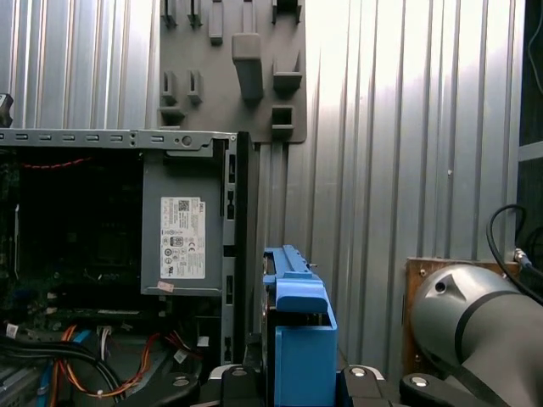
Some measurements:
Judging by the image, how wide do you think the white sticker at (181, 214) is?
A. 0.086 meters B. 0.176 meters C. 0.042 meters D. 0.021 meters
C

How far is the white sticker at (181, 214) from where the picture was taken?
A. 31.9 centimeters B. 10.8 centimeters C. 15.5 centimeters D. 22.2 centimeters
A

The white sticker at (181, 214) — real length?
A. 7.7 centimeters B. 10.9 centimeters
A

